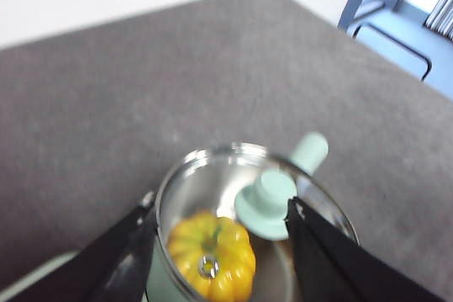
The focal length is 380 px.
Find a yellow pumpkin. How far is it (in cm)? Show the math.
Pixel: (209, 248)
Endpoints: (182, 221), (251, 290)
Span in pixels = √((251 - 182)² + (290 - 221)²) = 98 px
Real span ≈ 7.7 cm
Distance from the camera = focal length · real span / span in pixels = 380 · 7.7 / 98 = 29.9 cm
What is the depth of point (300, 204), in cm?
11.0
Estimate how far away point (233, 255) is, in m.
0.306
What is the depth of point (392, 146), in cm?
63.2
